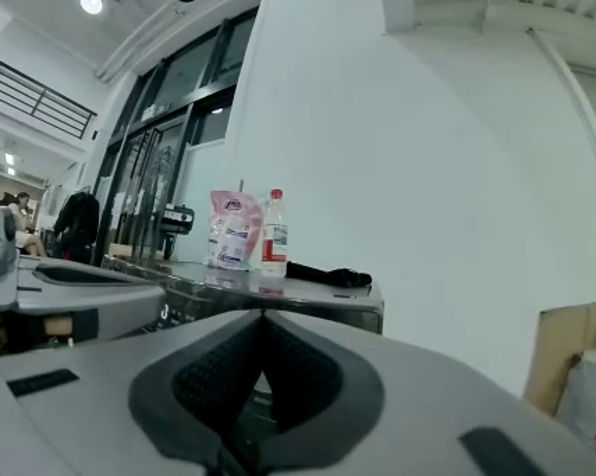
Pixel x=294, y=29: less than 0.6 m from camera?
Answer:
No.
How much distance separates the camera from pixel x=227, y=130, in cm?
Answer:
127.1 cm.
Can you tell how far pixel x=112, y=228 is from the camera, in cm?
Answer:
214.2 cm.
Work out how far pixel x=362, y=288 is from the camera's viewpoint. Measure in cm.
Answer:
33.0 cm.
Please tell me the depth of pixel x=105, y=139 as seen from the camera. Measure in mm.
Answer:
2569 mm.
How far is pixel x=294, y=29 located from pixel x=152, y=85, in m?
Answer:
2.960 m.
